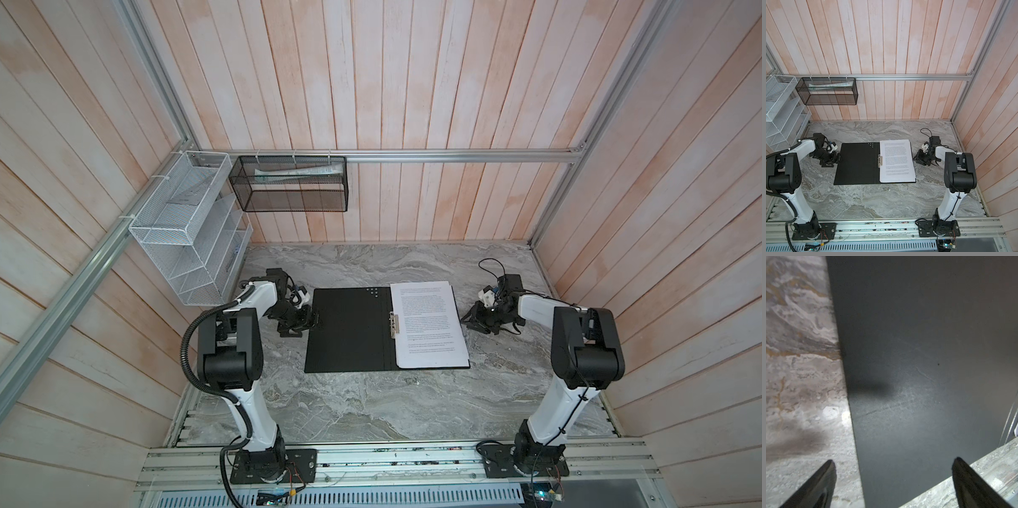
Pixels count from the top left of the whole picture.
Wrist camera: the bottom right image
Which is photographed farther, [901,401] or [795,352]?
[901,401]

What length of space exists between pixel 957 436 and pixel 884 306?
0.16m

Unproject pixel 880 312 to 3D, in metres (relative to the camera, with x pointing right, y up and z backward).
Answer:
(-0.007, 0.040, -0.088)

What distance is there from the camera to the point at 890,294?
3.41 inches

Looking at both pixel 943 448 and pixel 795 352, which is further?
pixel 943 448

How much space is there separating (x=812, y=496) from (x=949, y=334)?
13.1 cm

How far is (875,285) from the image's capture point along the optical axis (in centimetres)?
8.2

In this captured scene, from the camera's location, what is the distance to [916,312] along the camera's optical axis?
0.319 feet

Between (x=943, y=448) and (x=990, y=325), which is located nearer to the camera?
(x=990, y=325)

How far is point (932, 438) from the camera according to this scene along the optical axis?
0.507ft

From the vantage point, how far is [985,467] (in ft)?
0.86

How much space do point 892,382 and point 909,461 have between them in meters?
0.09

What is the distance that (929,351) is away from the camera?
0.11 m

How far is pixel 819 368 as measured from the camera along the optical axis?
0.277 ft

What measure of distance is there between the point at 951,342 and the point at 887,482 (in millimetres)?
144

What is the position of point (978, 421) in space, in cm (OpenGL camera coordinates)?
(11.5, -4.9, -18.4)

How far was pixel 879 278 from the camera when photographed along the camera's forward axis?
82mm
